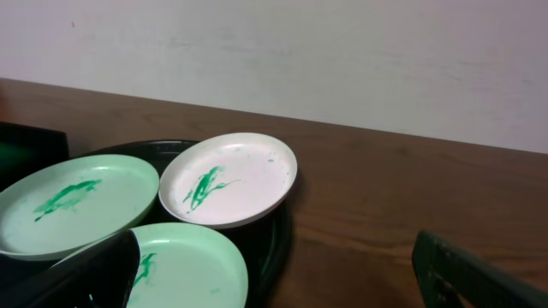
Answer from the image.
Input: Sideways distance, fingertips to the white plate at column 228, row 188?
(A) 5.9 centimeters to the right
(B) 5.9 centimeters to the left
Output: B
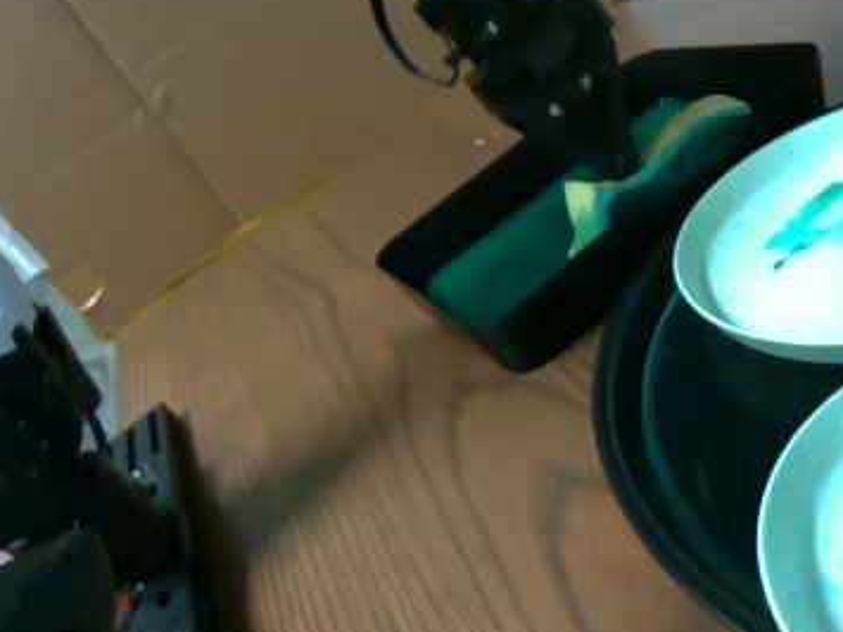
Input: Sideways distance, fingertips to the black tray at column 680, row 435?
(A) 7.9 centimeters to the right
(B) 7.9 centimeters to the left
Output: A
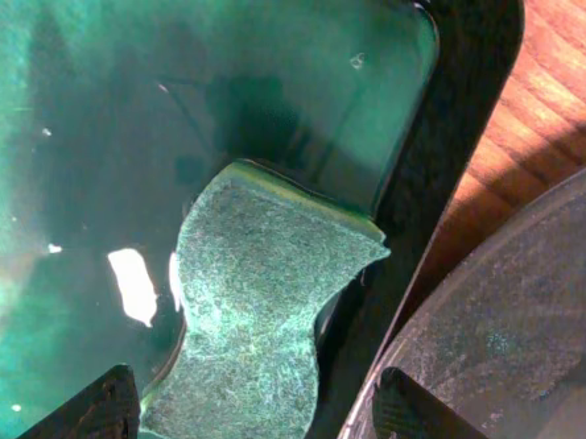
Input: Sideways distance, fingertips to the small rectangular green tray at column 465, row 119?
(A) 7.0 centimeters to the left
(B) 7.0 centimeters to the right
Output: B
